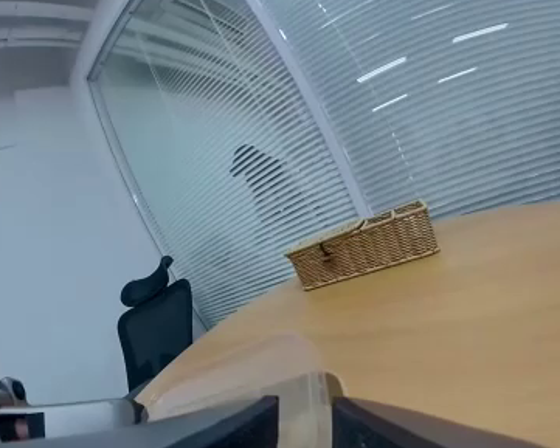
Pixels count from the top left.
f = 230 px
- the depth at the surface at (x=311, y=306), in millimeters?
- 424 mm, roughly.
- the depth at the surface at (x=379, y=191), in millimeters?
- 698 mm, roughly.
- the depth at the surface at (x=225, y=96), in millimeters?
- 882 mm, roughly.
